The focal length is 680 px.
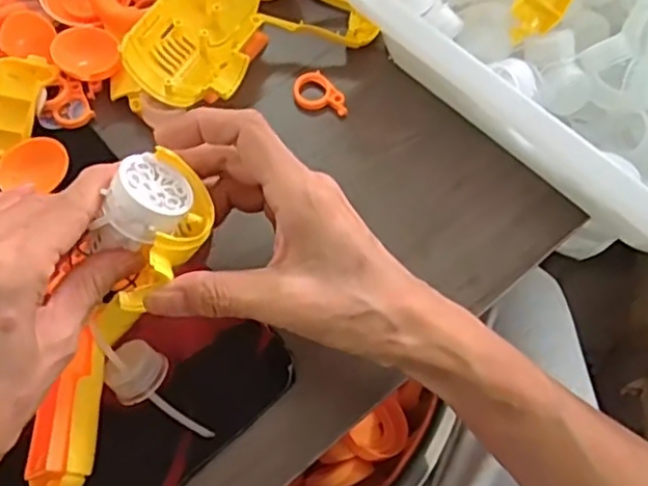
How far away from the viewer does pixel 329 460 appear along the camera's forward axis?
55.0cm

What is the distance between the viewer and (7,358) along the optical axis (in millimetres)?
246

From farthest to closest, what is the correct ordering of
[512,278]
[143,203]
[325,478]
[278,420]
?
[325,478] → [512,278] → [278,420] → [143,203]

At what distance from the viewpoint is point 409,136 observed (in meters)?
0.429

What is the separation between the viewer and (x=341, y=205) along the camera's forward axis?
295mm

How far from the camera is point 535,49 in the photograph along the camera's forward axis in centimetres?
40.2

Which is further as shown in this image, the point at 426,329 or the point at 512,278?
the point at 512,278

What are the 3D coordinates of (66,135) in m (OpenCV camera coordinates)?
(-0.162, -0.068, 0.423)

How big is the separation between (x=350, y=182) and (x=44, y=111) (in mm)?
197

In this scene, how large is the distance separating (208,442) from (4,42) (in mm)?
279

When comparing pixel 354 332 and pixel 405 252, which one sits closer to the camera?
pixel 354 332

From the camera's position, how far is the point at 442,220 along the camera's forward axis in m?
0.410

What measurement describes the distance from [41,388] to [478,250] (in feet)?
0.831

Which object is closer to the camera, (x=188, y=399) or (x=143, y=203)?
(x=143, y=203)

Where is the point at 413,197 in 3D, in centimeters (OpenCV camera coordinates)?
(5.4, -2.7, 41.7)

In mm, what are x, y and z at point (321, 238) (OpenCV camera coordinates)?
(-1, -2, 286)

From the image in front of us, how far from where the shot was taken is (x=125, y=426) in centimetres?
40.7

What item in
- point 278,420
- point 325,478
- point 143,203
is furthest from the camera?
point 325,478

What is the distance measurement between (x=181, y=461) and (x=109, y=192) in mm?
149

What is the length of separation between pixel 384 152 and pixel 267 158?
156mm

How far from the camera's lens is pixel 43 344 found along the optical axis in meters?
0.263

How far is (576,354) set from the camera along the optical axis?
0.554 m
